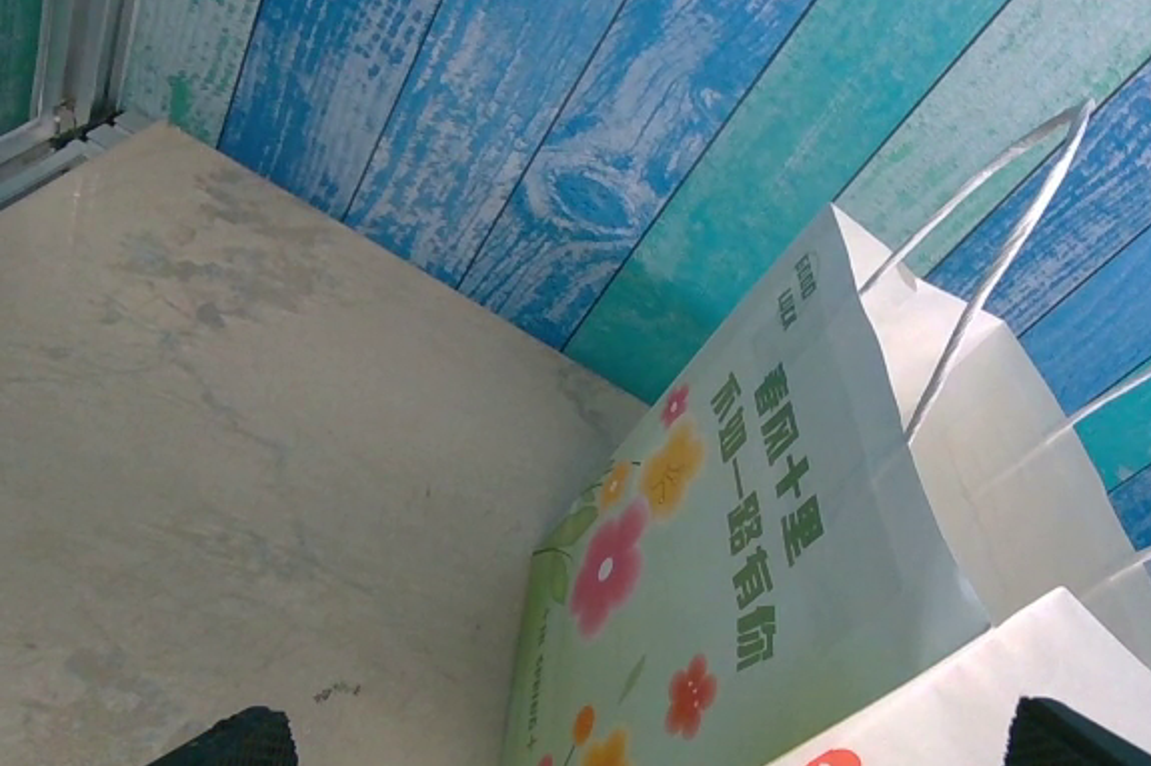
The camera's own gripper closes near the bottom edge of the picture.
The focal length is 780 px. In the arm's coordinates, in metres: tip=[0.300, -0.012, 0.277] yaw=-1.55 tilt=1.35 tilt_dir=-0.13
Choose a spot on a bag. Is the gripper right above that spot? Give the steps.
Bag: at (793, 619)
Spot straight below the gripper: below the picture
Gap right in the picture ≈ 0.092 m
Gap up in the picture ≈ 0.096 m
Picture right, in the arm's axes = (cos(yaw), sin(yaw)) = (cos(-1.55), sin(-1.55)) = (0.021, -1.000)
Picture up, in the arm's axes = (-sin(yaw), cos(yaw)) = (1.000, 0.021)
Move = gap right · picture right + gap up · picture up = 0.092 · (0.021, -1.000) + 0.096 · (1.000, 0.021) = (0.098, -0.090) m
Target = tip + move = (0.300, -0.012) + (0.098, -0.090) = (0.398, -0.102) m
Length of the move = √(0.098² + (-0.090)²) = 0.133 m
Lined up (within 0.02 m)? 0.133 ≥ 0.02, so no
